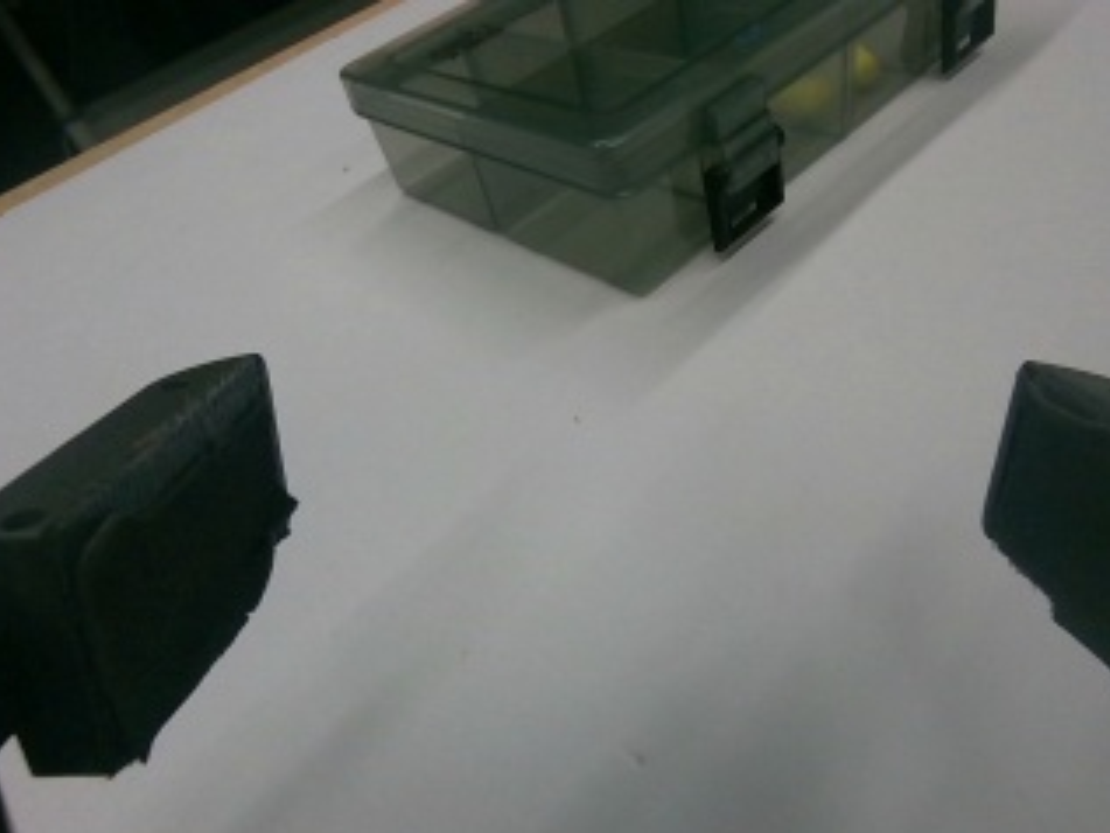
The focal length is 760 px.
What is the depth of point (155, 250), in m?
0.298
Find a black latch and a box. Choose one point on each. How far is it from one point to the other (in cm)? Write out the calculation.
Black latch: at (744, 176), depth ≈ 19.7 cm
Box: at (604, 127), depth ≈ 18.2 cm
Difference in the image plane ≈ 3.8 cm
Depth difference = 19.7 − 18.2 = 1.5 cm
Total distance = √(difference in the image plane² + depth difference²) = √(3.8² + 1.5²) = 4.1 cm
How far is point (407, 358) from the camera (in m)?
0.213
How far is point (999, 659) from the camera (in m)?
0.123
